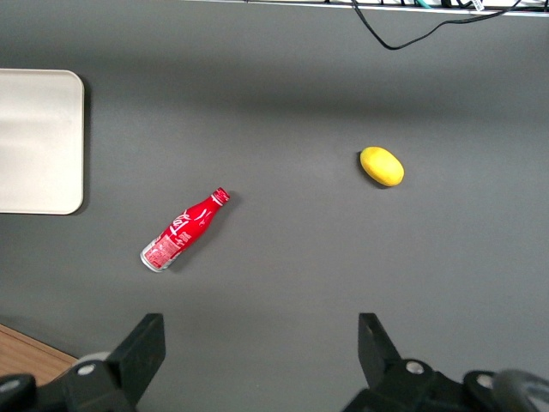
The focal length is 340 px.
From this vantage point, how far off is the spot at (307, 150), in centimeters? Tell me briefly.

The z-distance from the camera to the spot at (307, 150) is 60.1 cm.

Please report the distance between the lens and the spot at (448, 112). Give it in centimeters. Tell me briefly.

The distance between the lens and the spot at (448, 112) is 59.6 cm.

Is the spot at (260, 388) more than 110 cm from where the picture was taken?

no

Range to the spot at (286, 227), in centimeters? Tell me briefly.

The estimated depth of the spot at (286, 227) from the camera is 60.8 cm.

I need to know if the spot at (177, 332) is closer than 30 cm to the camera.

no

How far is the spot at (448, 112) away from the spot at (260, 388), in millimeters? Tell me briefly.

The distance of the spot at (448, 112) from the spot at (260, 388) is about 603 mm.

